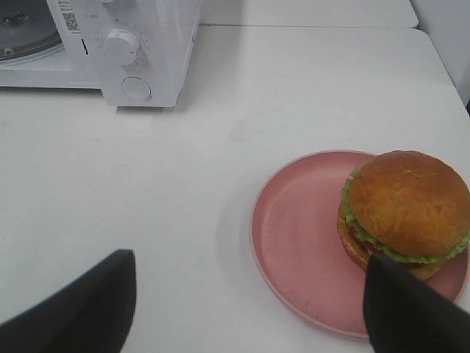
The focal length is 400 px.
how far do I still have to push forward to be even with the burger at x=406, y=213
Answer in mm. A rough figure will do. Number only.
178
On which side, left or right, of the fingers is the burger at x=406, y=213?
right
